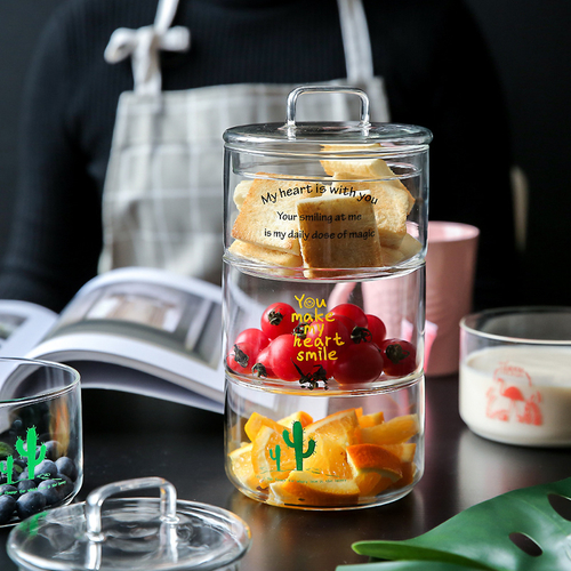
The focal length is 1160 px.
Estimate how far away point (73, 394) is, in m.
0.597
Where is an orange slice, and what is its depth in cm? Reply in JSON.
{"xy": [314, 490], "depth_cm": 58.4}
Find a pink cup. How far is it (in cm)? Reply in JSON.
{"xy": [449, 289], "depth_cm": 81.7}
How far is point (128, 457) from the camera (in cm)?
67.3
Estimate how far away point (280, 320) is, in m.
0.589
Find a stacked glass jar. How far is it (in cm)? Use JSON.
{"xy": [327, 310], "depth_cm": 58.7}
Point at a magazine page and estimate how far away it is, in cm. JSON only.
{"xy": [143, 332], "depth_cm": 76.6}
